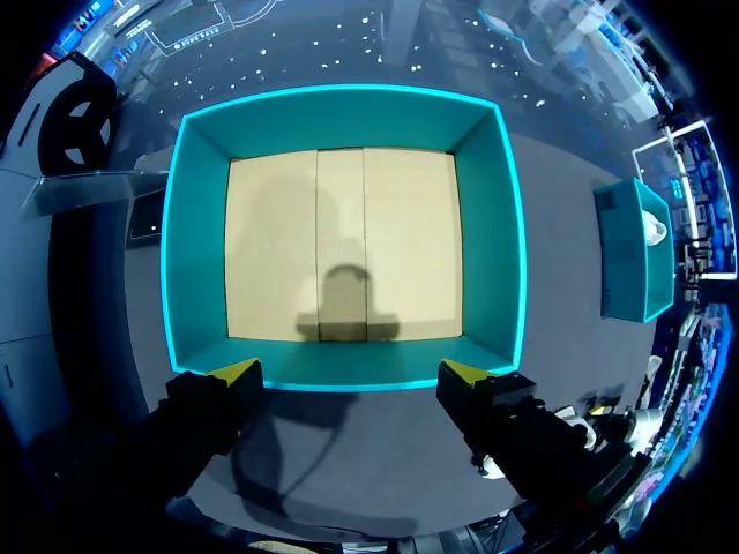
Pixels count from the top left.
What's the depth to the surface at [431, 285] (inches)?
13.3
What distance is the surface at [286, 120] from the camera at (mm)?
242
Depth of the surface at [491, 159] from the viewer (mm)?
234
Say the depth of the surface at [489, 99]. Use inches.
13.3
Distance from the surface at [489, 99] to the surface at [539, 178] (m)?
0.184
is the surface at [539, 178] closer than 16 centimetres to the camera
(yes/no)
no
